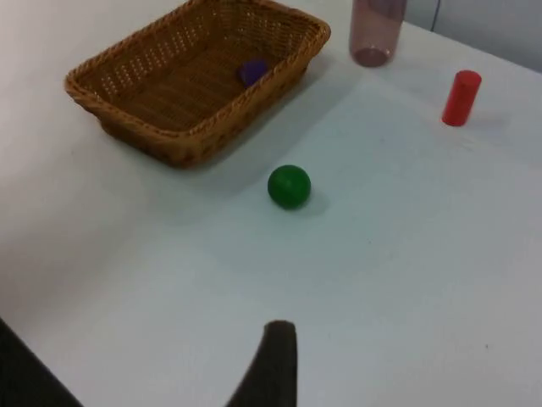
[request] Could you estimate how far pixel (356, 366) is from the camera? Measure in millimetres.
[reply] About 423 millimetres from the camera.
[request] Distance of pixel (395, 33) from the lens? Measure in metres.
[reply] 0.679 metres, roughly.
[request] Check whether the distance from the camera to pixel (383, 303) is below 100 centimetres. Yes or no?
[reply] Yes.
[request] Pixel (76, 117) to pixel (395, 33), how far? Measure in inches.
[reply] It's about 16.5 inches.
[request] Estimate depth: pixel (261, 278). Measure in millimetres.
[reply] Somewhere near 480 millimetres.
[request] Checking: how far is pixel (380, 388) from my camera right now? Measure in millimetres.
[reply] That's 412 millimetres.
